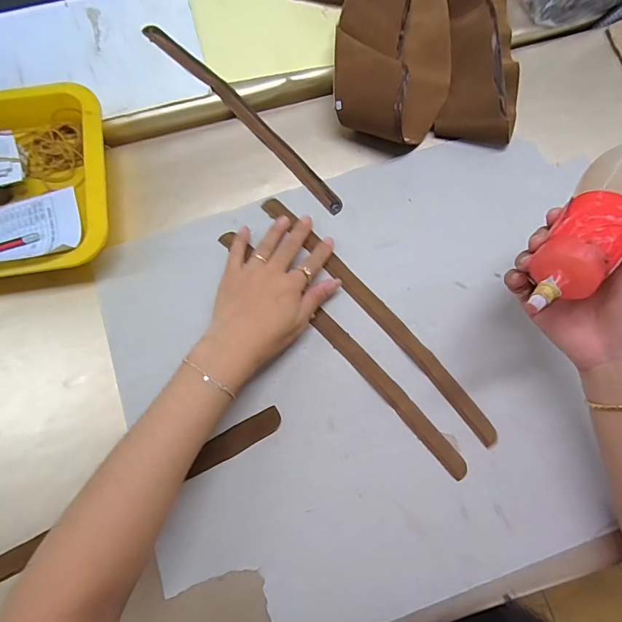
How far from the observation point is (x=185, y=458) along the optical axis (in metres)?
0.309

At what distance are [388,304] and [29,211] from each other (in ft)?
1.252

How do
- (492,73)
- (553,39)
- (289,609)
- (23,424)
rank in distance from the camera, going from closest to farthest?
(289,609) < (23,424) < (492,73) < (553,39)

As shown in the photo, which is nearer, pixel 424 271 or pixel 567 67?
pixel 424 271

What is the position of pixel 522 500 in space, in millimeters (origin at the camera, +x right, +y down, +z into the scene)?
(184, 164, 360)

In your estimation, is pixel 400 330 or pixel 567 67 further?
pixel 567 67

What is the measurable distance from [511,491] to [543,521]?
33mm

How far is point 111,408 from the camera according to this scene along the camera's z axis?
1.263 feet

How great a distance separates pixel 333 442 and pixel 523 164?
1.168 ft

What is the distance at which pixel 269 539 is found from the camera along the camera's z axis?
356mm

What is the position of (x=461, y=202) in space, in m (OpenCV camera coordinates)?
(0.160, -0.116, 0.439)

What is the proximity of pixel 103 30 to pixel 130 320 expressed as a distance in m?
0.356

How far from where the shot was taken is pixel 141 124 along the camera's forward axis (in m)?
0.462

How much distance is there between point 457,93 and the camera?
0.451 m

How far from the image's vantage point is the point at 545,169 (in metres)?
0.447

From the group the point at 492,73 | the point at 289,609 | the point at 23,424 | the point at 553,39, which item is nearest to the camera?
the point at 289,609

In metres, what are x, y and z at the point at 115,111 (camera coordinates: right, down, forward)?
(-0.219, -0.224, 0.463)

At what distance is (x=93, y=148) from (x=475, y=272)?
15.77 inches

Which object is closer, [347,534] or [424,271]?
[347,534]

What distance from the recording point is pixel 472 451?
1.220ft

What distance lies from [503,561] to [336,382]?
20.4 centimetres

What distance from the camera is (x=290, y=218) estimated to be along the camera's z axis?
42.5cm

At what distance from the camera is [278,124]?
46.2 centimetres
